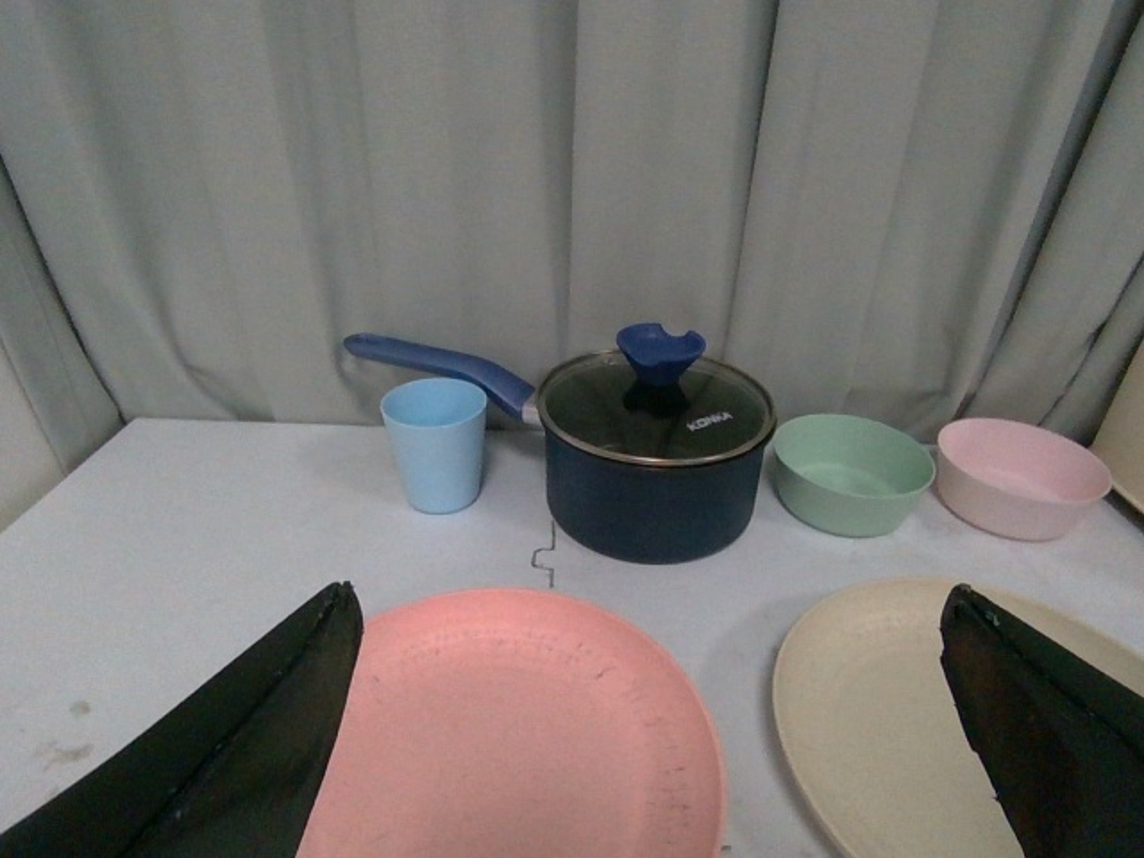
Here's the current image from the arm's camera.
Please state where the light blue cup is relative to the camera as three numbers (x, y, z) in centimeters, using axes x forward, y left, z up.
(51.5, 10.1, -1.9)
